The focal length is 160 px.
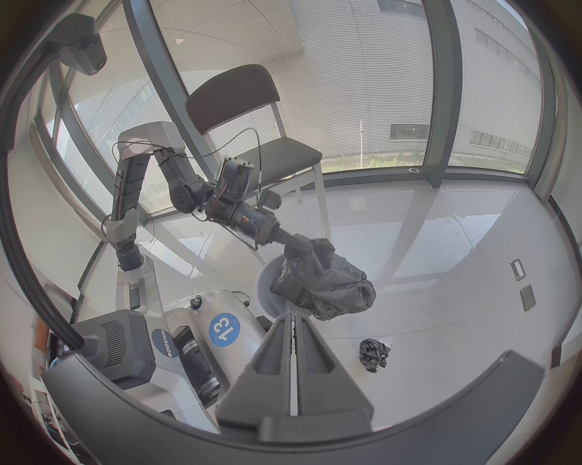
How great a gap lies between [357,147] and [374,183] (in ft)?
0.87

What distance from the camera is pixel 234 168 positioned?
24.1cm

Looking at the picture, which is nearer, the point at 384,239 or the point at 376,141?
the point at 384,239

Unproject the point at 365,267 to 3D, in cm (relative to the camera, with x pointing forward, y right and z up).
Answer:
(63.0, 32.3, -14.8)

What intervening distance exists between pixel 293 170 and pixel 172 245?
1.22 meters

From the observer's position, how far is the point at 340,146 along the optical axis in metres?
0.89

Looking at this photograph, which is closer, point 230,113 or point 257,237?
point 257,237

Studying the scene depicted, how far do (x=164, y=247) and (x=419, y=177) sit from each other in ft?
6.71

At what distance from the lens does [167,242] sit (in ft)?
3.78

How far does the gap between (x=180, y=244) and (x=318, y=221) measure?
105.6cm

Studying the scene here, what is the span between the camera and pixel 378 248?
0.67m

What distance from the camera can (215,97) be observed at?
487mm

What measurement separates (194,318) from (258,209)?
0.41 m

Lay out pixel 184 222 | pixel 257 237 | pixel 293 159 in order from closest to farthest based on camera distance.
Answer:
pixel 257 237 < pixel 293 159 < pixel 184 222

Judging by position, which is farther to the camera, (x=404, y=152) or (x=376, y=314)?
(x=404, y=152)

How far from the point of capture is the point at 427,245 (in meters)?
0.59

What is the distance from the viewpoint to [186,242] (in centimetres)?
106.8

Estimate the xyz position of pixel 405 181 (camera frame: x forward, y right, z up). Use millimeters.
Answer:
(881, 777, 350)

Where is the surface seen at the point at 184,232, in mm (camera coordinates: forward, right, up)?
(1157, -889, 10)

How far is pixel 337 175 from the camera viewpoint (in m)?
1.00

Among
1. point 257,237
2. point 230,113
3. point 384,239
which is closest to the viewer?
point 257,237

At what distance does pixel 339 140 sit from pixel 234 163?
87.3 centimetres

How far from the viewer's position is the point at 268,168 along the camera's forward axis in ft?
1.54
